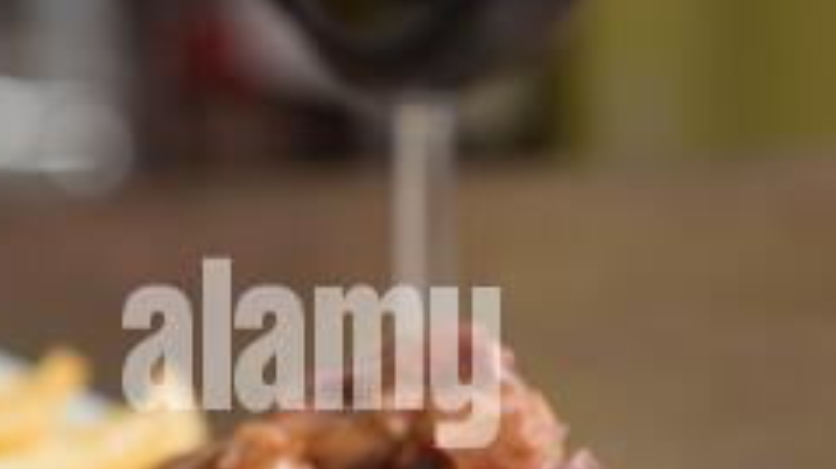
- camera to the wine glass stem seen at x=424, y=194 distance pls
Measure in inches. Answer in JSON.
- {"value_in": 41.0}
